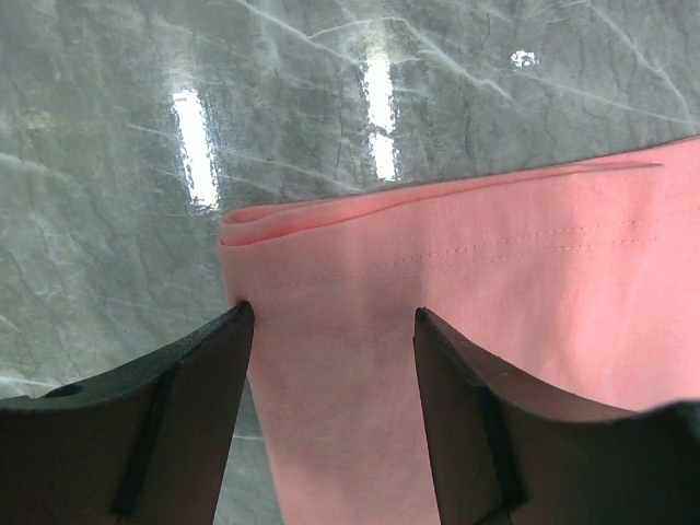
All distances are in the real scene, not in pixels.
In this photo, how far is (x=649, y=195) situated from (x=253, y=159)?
5.49 inches

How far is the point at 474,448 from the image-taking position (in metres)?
0.08

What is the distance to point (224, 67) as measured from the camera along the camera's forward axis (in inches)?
5.18

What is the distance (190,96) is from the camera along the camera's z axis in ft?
0.44

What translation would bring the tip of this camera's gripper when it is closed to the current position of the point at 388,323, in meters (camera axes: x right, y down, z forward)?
(0.021, 0.004, 0.008)

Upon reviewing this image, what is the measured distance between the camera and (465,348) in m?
0.10

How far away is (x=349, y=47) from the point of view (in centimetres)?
13.3

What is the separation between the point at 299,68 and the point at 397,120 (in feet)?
0.12

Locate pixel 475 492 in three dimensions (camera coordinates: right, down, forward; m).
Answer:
(0.023, 0.042, 0.078)

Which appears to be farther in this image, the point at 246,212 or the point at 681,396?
the point at 681,396

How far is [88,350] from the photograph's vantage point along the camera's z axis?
0.15 m

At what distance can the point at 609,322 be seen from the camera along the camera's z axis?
164 mm

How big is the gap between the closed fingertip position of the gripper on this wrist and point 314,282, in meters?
0.01

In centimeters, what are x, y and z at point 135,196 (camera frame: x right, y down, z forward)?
(-7.0, -2.3, 14.0)

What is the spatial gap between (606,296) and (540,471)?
0.426ft

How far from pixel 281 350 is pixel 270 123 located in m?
0.08

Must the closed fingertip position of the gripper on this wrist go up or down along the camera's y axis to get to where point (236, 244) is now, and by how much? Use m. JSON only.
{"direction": "up", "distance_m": 0.025}

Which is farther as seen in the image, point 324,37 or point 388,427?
point 388,427

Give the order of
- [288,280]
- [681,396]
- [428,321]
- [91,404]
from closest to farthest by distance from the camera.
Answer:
[91,404] → [428,321] → [288,280] → [681,396]

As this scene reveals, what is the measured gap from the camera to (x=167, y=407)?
0.08 meters

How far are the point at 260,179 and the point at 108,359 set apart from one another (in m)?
0.09

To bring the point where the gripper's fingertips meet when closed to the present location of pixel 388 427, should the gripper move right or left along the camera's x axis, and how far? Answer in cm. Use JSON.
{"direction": "right", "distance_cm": 2.2}

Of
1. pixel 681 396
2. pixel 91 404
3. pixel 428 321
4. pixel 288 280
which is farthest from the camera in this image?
pixel 681 396

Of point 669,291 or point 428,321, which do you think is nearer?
point 428,321

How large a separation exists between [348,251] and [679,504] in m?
0.12

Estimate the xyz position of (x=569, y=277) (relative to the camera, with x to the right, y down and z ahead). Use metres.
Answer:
(0.081, 0.004, 0.156)

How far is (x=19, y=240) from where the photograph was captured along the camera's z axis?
141mm
